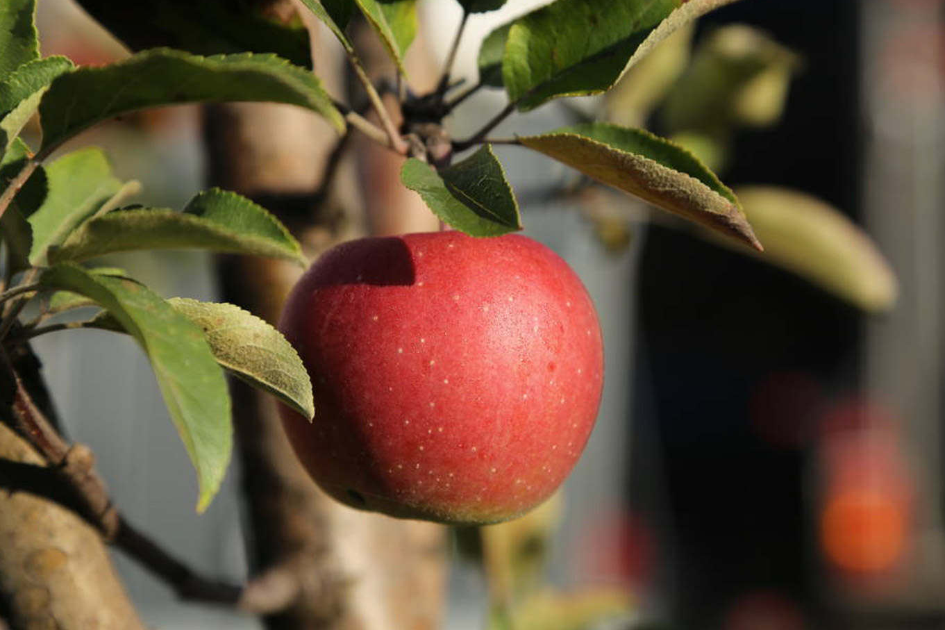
measured depth of the point at (x=584, y=327): 47.3 centimetres
farther target (the thin twig near (x=103, y=505), the green leaf near (x=174, y=88)): the thin twig
closer: the point at (x=152, y=83) or the point at (x=160, y=5): the point at (x=152, y=83)
distance from camera to the point at (x=48, y=515): 46.8 centimetres
the red apple near (x=445, y=372) distance from viewpoint: 45.0 centimetres
